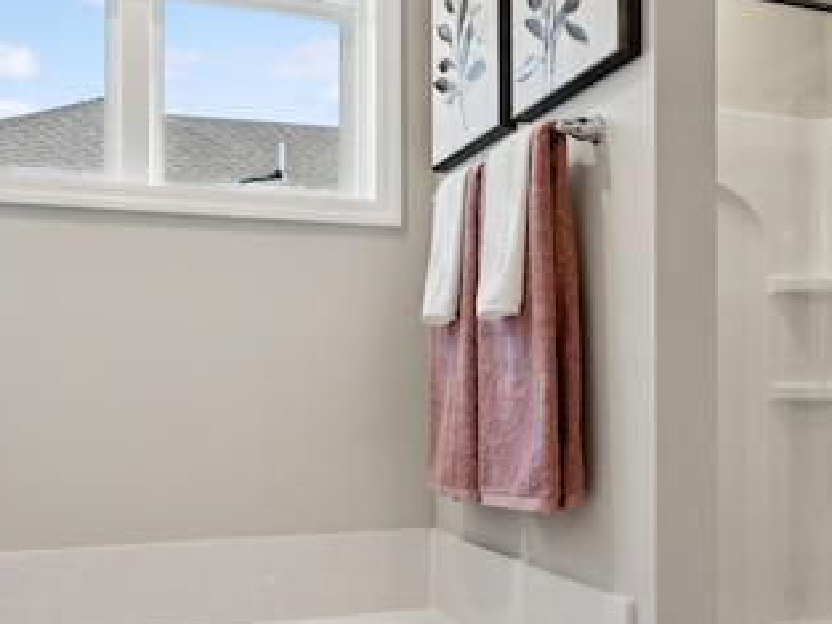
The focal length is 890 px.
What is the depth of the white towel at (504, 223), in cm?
177.6
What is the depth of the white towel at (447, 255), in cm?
204.9
